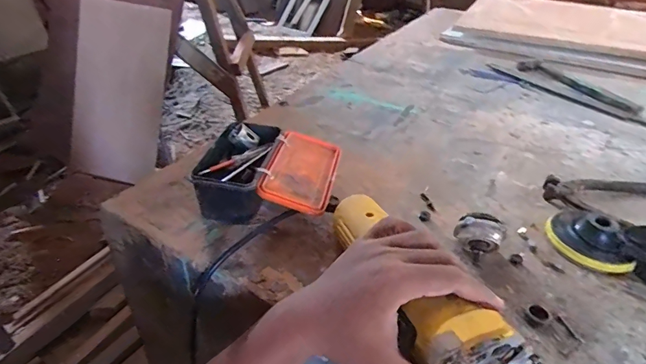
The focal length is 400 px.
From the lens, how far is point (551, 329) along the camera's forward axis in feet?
1.22

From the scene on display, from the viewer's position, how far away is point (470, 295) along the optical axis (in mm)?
307

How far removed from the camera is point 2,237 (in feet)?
4.72

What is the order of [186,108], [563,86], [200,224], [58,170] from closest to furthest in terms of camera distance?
[200,224]
[563,86]
[58,170]
[186,108]

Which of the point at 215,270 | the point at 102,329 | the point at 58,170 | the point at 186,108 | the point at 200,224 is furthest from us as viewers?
the point at 186,108

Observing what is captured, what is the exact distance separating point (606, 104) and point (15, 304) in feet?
5.56

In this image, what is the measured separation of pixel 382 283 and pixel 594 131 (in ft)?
2.06

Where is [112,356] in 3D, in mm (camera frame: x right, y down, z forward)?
(-563, 466, 1012)

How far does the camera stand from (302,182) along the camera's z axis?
468 millimetres

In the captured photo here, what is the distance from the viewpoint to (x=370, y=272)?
311mm

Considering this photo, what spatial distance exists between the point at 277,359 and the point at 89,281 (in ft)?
3.69

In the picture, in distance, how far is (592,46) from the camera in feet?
3.67

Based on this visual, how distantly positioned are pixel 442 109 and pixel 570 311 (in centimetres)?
45.9

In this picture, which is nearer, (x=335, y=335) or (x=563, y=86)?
(x=335, y=335)

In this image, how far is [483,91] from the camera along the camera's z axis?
852 millimetres

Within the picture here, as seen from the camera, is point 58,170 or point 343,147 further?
point 58,170

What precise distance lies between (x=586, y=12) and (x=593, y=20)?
10.4cm

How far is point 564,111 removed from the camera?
2.620ft

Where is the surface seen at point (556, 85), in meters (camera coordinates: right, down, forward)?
(0.513, -0.213, 0.918)

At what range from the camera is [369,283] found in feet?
1.01

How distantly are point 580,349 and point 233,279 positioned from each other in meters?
0.33

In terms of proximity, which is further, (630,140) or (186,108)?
(186,108)

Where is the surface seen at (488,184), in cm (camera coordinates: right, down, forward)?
(23.0, 0.4, 57.0)
